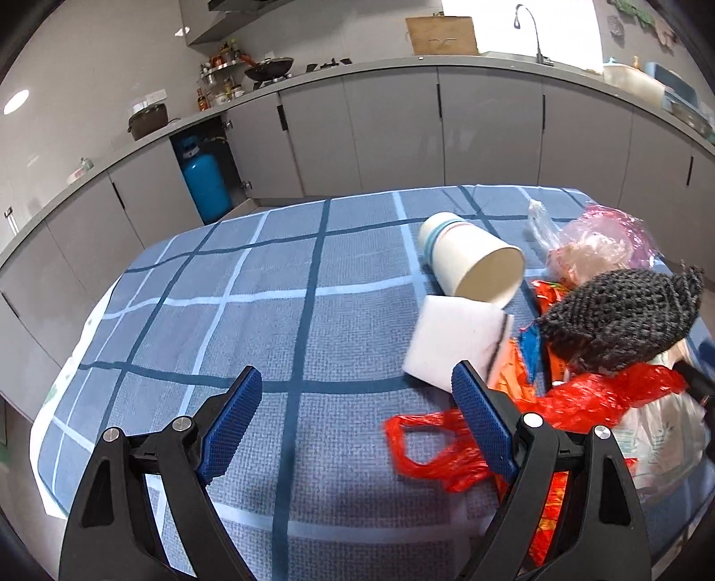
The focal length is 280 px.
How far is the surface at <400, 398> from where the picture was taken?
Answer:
Roughly 6.9 in.
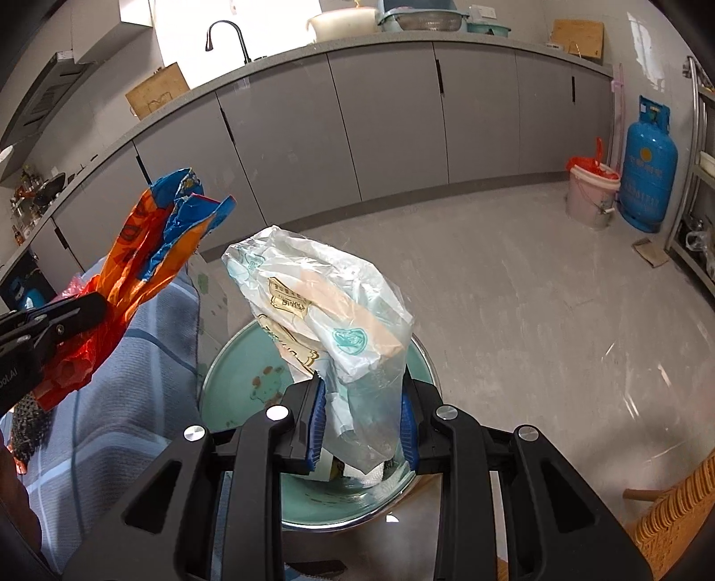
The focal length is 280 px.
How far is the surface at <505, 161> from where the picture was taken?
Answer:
Roughly 41.9 in.
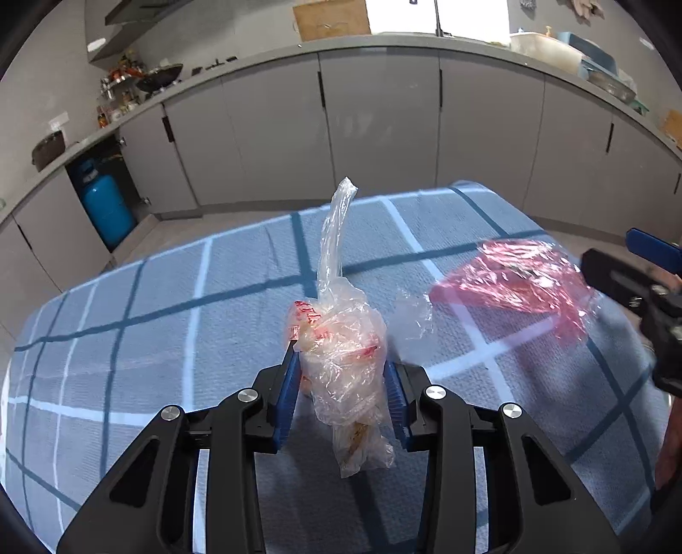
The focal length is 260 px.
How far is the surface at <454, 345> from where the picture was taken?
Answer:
Roughly 6.5 in.
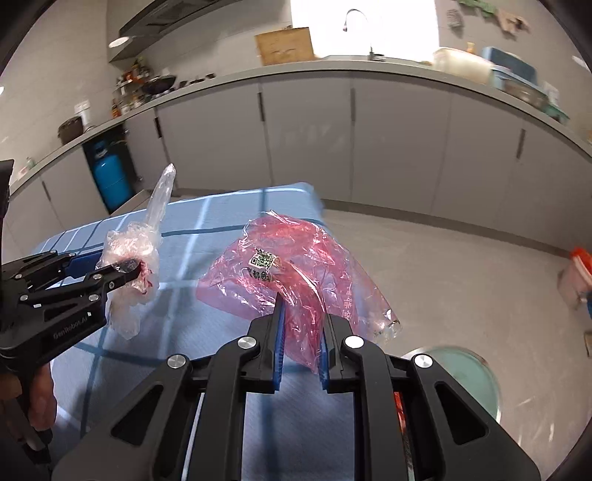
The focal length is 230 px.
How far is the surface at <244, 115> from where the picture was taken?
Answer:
Roughly 39.5 in.
